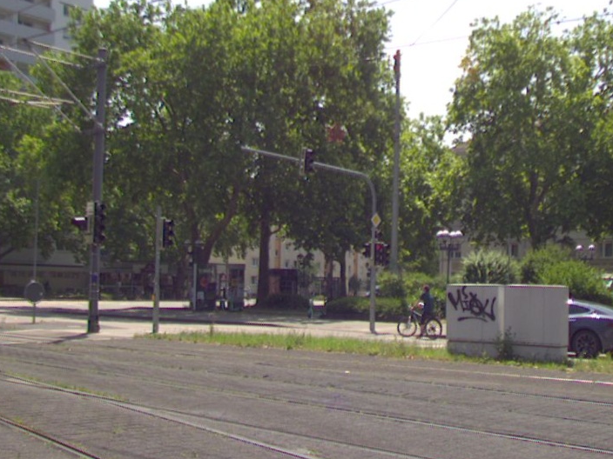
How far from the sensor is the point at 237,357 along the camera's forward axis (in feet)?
53.1

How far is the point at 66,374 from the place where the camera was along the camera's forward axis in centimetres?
1272

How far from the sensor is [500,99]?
62180 millimetres

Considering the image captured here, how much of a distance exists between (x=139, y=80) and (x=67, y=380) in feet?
109

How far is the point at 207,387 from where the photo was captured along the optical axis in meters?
11.6

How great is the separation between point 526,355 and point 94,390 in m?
8.54

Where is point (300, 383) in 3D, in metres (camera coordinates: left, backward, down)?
(0.07, -12.11, 2.11)

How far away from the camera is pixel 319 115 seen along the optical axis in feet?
180

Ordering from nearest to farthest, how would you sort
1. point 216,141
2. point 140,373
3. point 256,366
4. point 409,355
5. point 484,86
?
point 140,373, point 256,366, point 409,355, point 216,141, point 484,86

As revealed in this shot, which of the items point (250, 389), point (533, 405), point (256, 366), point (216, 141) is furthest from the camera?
point (216, 141)

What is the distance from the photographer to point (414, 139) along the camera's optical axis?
68947 millimetres

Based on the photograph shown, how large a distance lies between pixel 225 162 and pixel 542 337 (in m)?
27.8

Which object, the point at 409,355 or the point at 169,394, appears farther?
the point at 409,355

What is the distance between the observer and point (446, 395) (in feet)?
35.8

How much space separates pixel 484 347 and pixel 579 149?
172ft

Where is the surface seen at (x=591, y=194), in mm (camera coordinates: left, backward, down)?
(-22129, -66760, -2666)

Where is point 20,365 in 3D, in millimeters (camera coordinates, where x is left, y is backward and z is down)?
(4551, -13911, 2121)

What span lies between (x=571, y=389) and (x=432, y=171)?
67.5 meters

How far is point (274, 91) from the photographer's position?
45.6 m

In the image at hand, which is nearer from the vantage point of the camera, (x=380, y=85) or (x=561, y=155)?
(x=380, y=85)

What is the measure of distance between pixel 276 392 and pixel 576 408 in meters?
3.63

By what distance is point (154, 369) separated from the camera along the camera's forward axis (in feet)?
44.8

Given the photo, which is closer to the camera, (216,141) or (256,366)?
(256,366)
